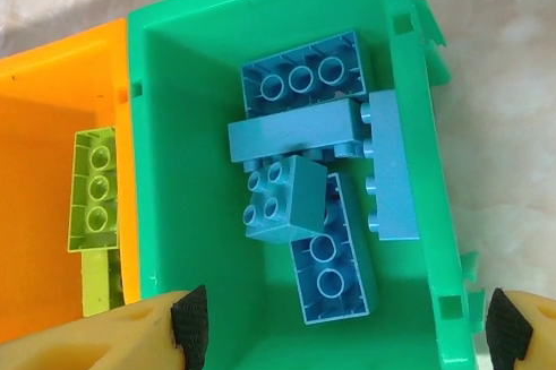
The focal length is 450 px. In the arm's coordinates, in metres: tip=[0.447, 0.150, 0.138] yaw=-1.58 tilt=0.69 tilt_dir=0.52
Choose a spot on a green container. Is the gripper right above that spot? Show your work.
Green container: pixel (400, 358)
Going straight down, the gripper lands at: (447, 252)
Gap right in the picture ~ -0.017 m
Gap up in the picture ~ -0.041 m
Picture right, in the arm's axes = (cos(yaw), sin(yaw)) = (cos(-1.58), sin(-1.58)) = (-0.009, -1.000)
Picture up, in the arm's axes = (-sin(yaw), cos(yaw)) = (1.000, -0.009)
Move = gap right * picture right + gap up * picture up = -0.017 * (-0.009, -1.000) + (-0.041) * (1.000, -0.009) = (-0.041, 0.017) m
New position = tip + move = (0.447, 0.150) + (-0.041, 0.017) = (0.406, 0.167) m
Distance to move = sqrt((-0.041)**2 + 0.017**2) = 0.044 m
Lined up (within 0.02 m)? 0.044 >= 0.02, so no
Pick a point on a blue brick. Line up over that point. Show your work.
Blue brick: pixel (332, 261)
Going straight down, the gripper lands at: (447, 252)
Gap right in the picture ~ -0.049 m
Gap up in the picture ~ -0.003 m
Picture right, in the arm's axes = (cos(yaw), sin(yaw)) = (cos(-1.58), sin(-1.58)) = (-0.009, -1.000)
Picture up, in the arm's axes = (-sin(yaw), cos(yaw)) = (1.000, -0.009)
Move = gap right * picture right + gap up * picture up = -0.049 * (-0.009, -1.000) + (-0.003) * (1.000, -0.009) = (-0.003, 0.049) m
New position = tip + move = (0.447, 0.150) + (-0.003, 0.049) = (0.444, 0.199) m
Distance to move = sqrt((-0.003)**2 + 0.049**2) = 0.049 m
Lined up to begin with (within 0.02 m)? 0.049 >= 0.02, so no
